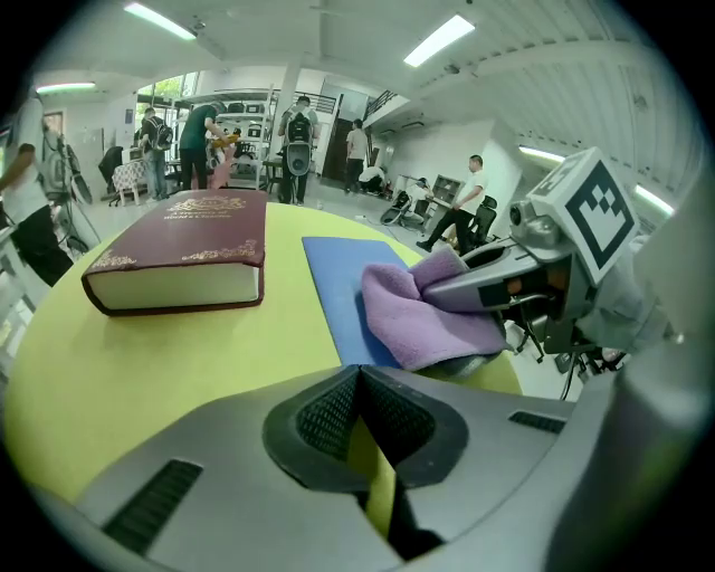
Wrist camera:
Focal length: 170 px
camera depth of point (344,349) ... 13cm
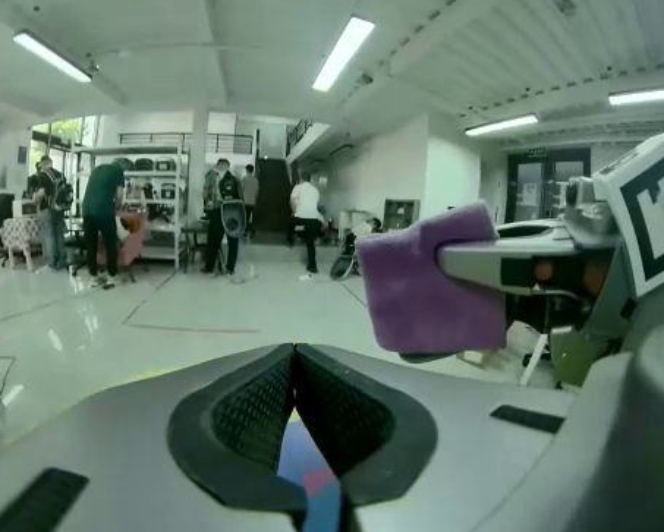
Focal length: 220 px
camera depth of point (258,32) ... 151cm
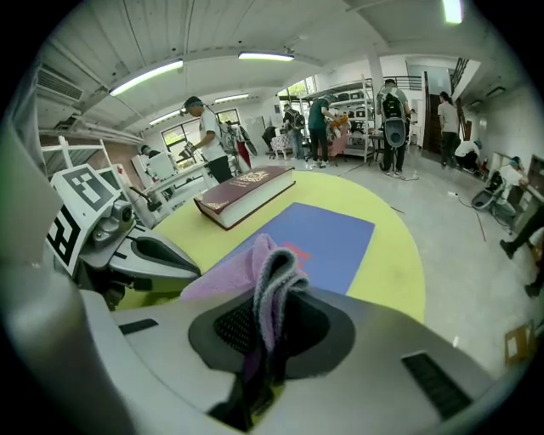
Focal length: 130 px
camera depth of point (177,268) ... 12cm
